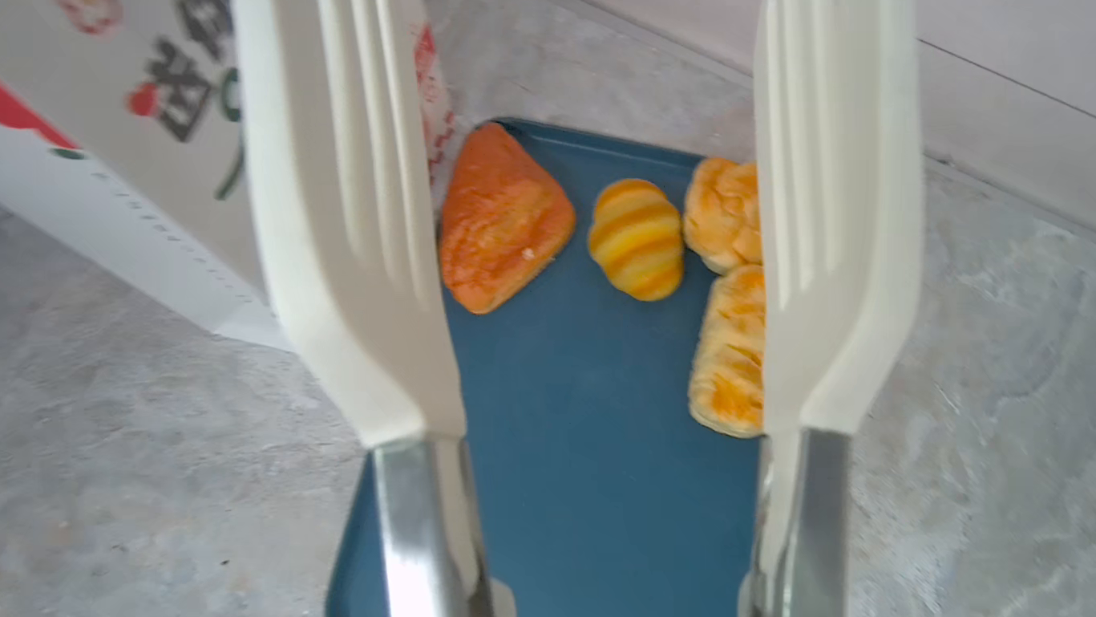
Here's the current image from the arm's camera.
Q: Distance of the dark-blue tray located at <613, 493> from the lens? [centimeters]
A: roughly 36.5 centimeters
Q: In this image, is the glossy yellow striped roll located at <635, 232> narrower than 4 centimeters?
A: no
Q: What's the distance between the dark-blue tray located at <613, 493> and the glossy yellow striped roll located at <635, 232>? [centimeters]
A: roughly 16.7 centimeters
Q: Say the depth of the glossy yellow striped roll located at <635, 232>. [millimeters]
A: roughly 376 millimeters
